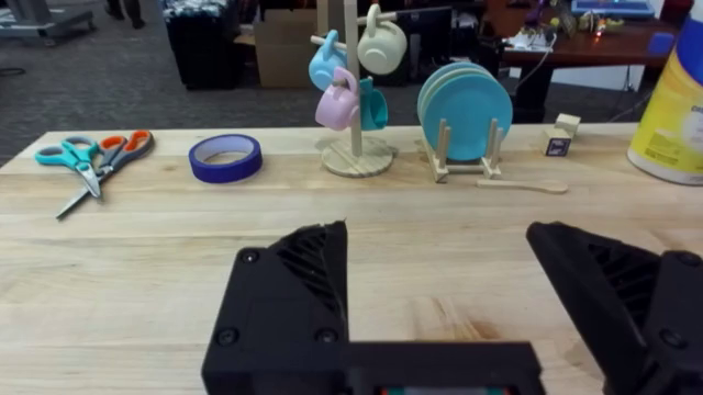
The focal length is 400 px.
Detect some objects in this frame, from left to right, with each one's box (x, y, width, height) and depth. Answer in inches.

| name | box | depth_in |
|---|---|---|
| teal scissors | [35, 136, 66, 62] | 22.7 |
| teal scissors | [56, 131, 99, 90] | 23.0 |
| blue tape roll | [189, 134, 74, 49] | 21.2 |
| light blue mug | [309, 30, 38, 61] | 19.4 |
| wooden mug rack | [311, 0, 83, 178] | 22.4 |
| pink mug | [315, 67, 44, 64] | 18.9 |
| cream mug | [357, 3, 51, 72] | 18.1 |
| teal mug | [359, 78, 29, 53] | 22.0 |
| blue plate | [421, 75, 92, 85] | 20.3 |
| wooden block | [540, 128, 31, 29] | 22.2 |
| wooden block | [555, 113, 26, 25] | 23.6 |
| yellow canister | [627, 0, 76, 185] | 19.8 |

